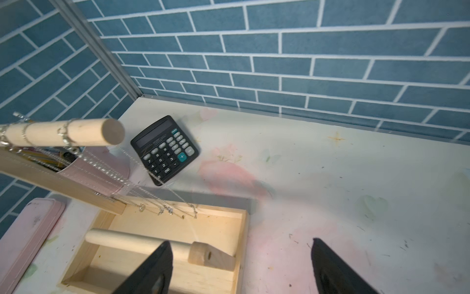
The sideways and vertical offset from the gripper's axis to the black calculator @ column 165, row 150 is 18.0 cm to the left and 8.9 cm down.
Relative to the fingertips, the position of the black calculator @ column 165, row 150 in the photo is higher.
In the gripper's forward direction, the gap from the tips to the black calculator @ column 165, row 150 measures 30.1 cm.
